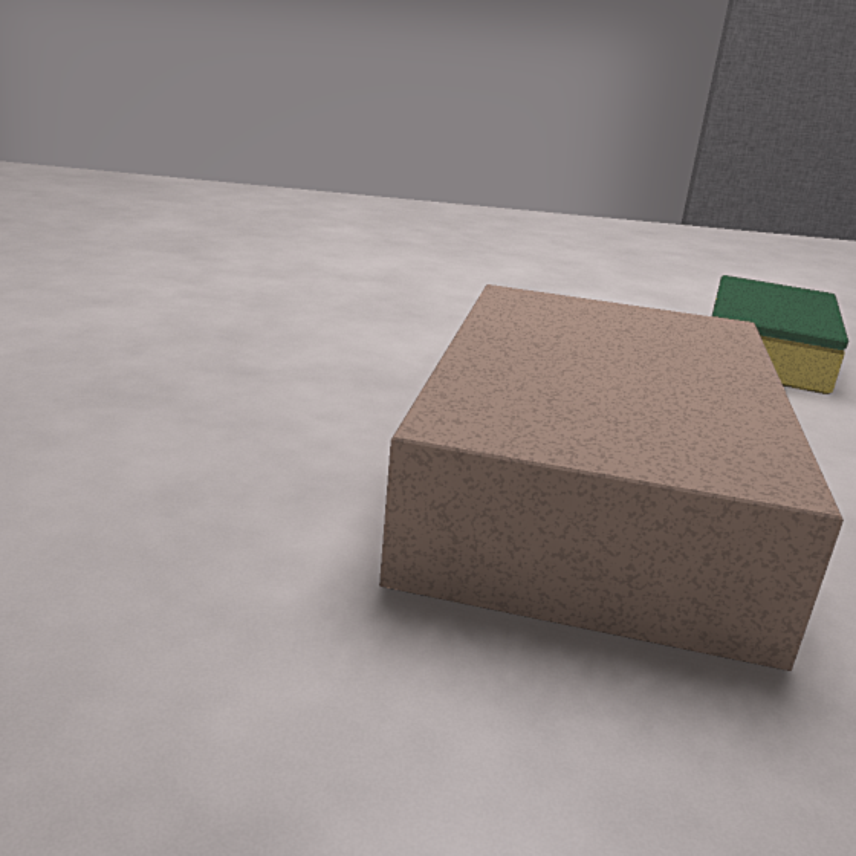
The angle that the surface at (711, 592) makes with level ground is 90°.
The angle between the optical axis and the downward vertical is 65°.
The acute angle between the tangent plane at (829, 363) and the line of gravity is 1°.
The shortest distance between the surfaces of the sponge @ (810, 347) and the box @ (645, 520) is 3.0 in.
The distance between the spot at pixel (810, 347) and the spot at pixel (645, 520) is 10.8 in.
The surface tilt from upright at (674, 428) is 90°.
